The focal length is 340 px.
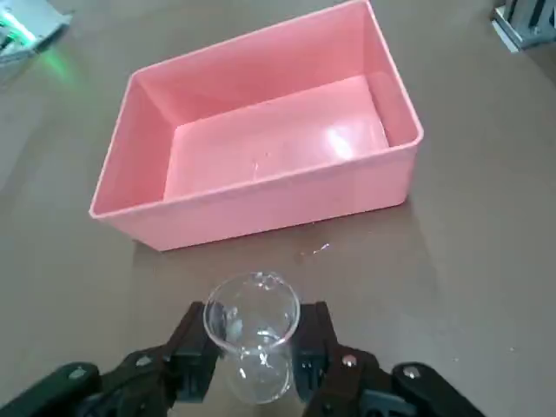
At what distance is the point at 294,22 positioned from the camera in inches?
16.13

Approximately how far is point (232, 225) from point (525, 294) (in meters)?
0.28

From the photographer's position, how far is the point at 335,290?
0.33 m

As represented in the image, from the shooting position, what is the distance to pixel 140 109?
0.45 metres

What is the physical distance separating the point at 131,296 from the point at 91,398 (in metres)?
0.33

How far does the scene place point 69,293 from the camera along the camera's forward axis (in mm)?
419

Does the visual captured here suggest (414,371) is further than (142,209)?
No

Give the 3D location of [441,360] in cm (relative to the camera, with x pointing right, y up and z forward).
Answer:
(13.3, -12.3, 27.5)

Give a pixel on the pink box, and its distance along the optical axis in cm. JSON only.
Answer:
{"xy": [261, 203], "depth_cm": 32.6}

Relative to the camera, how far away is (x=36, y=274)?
45.2 cm

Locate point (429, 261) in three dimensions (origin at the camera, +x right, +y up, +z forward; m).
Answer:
(0.142, -0.048, 0.319)

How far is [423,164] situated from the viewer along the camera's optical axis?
1.236ft

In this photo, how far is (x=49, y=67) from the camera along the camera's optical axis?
31.26 inches

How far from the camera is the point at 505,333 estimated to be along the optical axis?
27.3 centimetres

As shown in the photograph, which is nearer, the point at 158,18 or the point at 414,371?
the point at 414,371

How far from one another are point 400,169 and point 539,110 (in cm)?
21.0

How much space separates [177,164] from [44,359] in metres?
0.28

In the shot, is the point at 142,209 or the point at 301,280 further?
the point at 301,280
